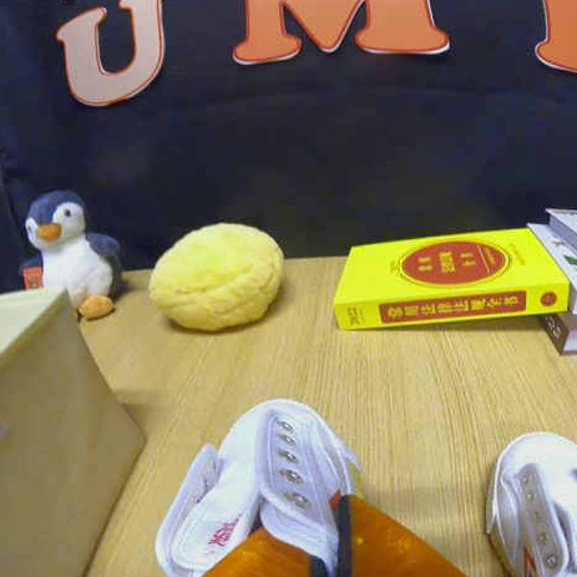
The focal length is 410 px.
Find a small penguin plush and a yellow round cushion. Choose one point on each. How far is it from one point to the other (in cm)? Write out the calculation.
Small penguin plush: pixel (71, 253), depth ≈ 52.0 cm
Yellow round cushion: pixel (217, 276), depth ≈ 45.4 cm
Offset in the image plane ≈ 26.8 cm
Depth offset = 52.0 − 45.4 = 6.6 cm
Straight-line distance = √(offset in the image plane² + depth offset²) = √(26.8² + 6.6²) = 27.6 cm
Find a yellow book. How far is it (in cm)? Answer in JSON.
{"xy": [448, 277], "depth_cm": 46.5}
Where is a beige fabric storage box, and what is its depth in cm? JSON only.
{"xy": [4, 491], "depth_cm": 16.1}
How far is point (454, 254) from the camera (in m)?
0.517
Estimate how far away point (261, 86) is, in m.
0.586
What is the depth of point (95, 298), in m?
0.555
